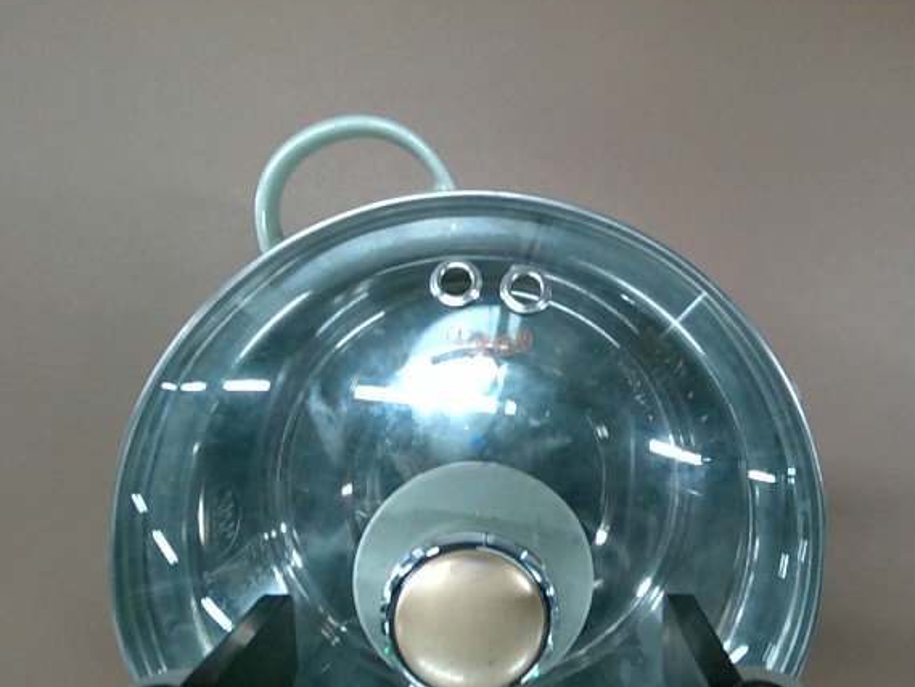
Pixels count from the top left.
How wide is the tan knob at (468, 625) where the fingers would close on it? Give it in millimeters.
37 mm

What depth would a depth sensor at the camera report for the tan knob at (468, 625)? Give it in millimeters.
151 mm

